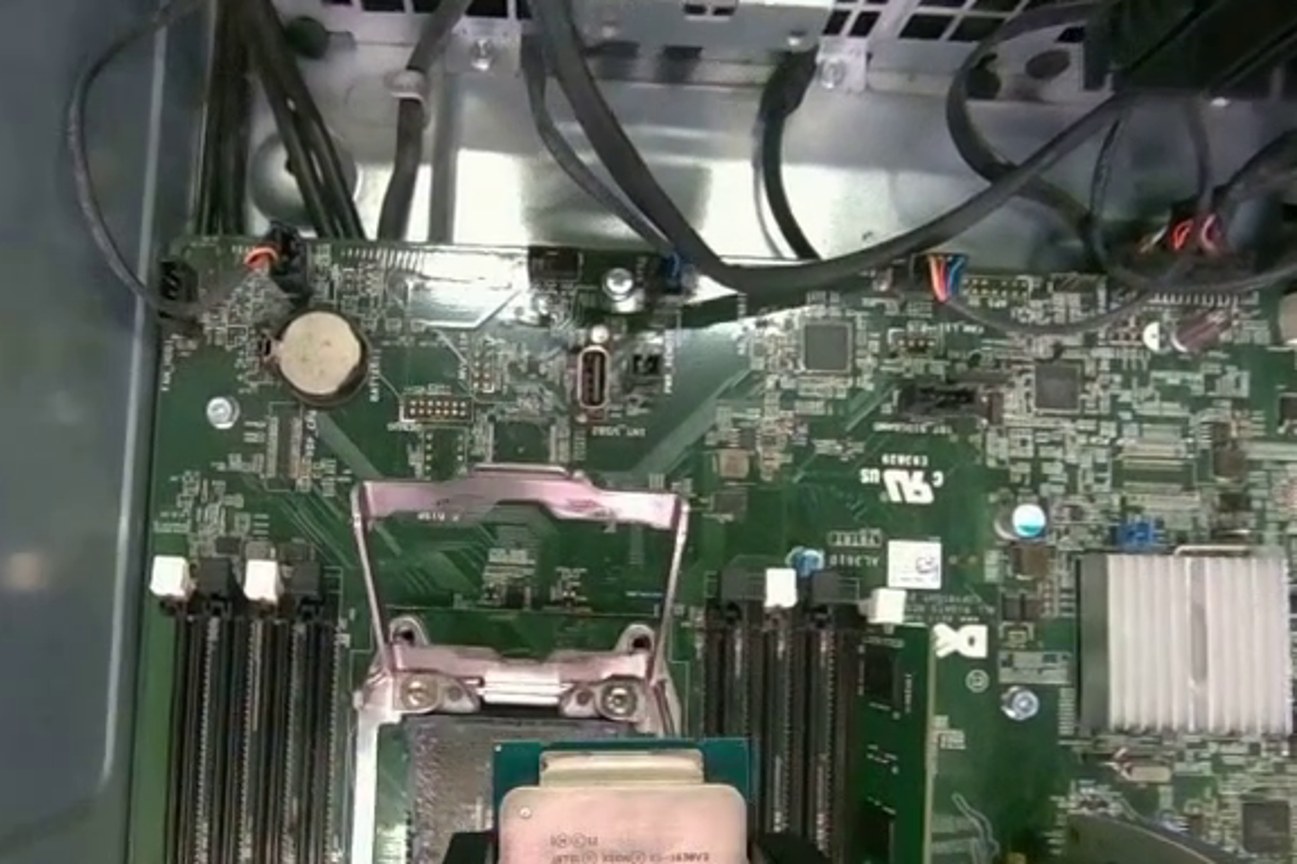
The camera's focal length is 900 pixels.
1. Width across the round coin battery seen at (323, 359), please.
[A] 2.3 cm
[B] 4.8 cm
A
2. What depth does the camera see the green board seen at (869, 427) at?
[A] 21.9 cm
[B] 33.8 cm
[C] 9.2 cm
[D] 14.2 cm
A
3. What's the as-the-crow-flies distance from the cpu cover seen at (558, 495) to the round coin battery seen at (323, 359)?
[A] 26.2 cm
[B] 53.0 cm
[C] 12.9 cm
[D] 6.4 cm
D
